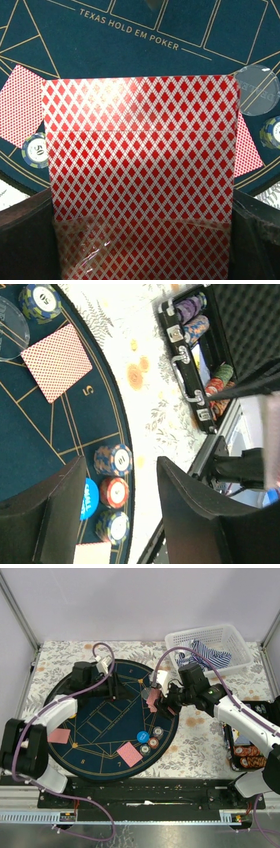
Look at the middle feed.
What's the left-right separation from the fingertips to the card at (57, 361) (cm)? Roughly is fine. Roughly 8 centimetres left for the card at (57, 361).
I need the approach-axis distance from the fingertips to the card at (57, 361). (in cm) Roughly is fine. It's 17 centimetres.
